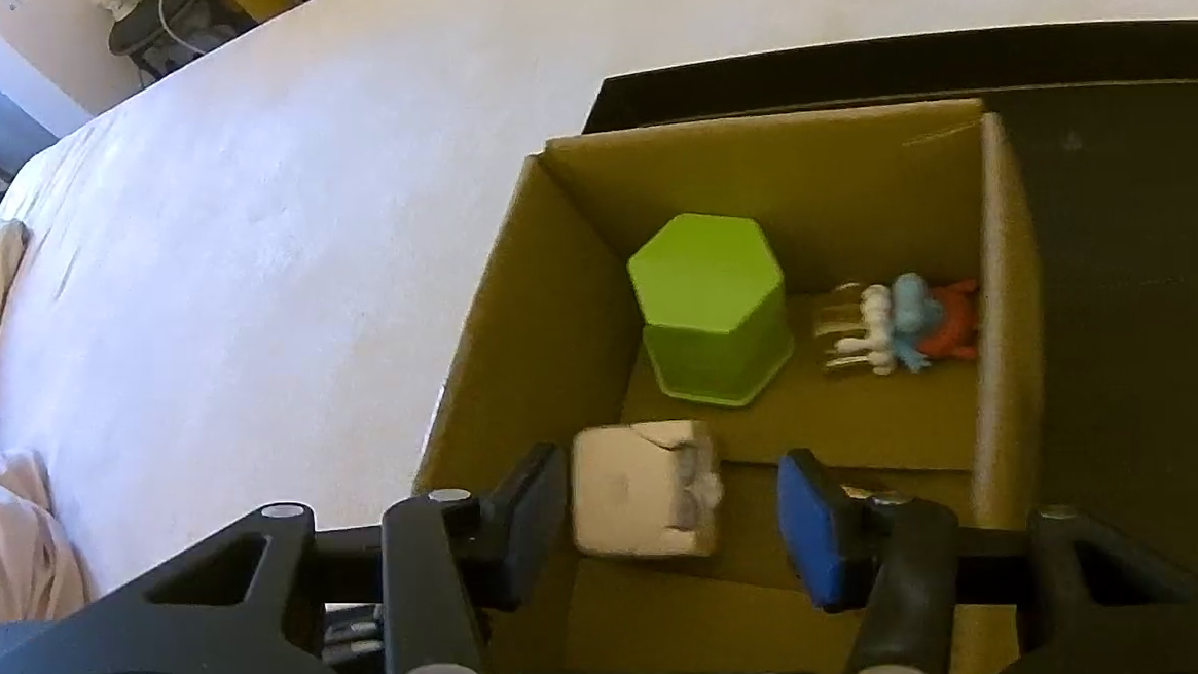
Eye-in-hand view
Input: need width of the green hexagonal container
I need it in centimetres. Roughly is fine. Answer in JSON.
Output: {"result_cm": 5}
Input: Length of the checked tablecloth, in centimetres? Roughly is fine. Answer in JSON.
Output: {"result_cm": null}
